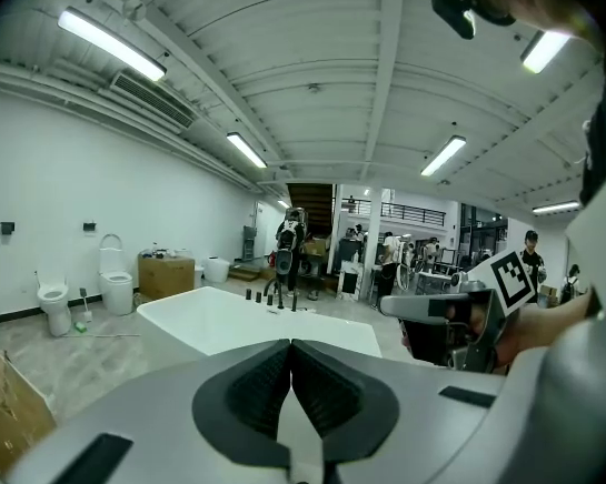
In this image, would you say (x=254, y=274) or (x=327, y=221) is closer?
(x=254, y=274)

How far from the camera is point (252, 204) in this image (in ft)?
17.556

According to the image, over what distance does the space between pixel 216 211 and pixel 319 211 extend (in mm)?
2863

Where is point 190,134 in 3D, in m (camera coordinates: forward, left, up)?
(2.452, 2.012, 2.044)

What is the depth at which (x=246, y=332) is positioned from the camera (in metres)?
1.215

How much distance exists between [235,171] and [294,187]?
1.684 m

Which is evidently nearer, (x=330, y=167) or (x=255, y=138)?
(x=255, y=138)

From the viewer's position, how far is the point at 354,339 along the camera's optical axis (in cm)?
106.0

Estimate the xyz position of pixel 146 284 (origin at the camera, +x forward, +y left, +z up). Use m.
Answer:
(1.892, 2.395, -0.619)

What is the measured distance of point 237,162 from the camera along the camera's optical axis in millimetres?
3697

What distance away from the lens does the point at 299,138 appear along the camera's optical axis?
2.701m

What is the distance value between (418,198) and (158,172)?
965.6 cm

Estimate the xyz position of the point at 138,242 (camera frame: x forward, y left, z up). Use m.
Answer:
(1.967, 2.605, 0.047)

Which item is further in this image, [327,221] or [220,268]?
[327,221]

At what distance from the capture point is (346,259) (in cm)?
396.2

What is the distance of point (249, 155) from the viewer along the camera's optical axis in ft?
8.990

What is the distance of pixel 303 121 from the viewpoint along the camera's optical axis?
2248mm

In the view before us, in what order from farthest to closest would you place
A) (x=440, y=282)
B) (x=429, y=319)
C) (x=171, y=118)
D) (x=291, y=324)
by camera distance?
1. (x=440, y=282)
2. (x=171, y=118)
3. (x=291, y=324)
4. (x=429, y=319)

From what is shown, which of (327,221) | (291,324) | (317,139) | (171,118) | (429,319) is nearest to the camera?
(429,319)

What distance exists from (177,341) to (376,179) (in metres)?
4.367

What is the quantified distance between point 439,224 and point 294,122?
8784mm

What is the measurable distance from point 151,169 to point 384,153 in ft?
13.180

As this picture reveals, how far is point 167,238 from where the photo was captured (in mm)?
2507
